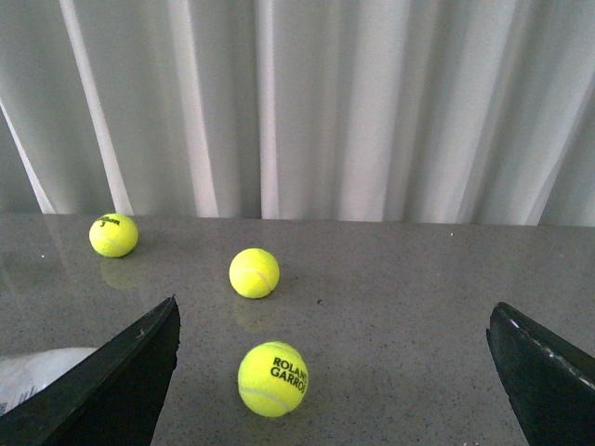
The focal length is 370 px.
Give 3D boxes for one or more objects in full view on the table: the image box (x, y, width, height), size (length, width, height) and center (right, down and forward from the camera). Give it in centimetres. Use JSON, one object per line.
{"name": "yellow tennis ball", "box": [238, 342, 71, 75], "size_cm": [6.0, 5.3, 6.6], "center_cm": [-2.3, 15.9, 34.8]}

